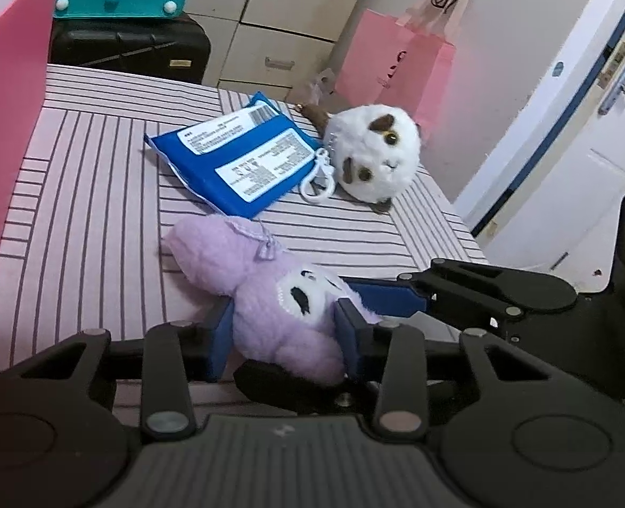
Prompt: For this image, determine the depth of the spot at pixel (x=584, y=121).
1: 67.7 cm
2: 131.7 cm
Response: 1

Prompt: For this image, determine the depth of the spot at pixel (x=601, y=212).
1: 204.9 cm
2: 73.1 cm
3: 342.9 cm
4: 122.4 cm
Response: 4

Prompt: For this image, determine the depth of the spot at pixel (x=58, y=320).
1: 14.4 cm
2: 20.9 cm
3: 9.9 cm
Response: 1

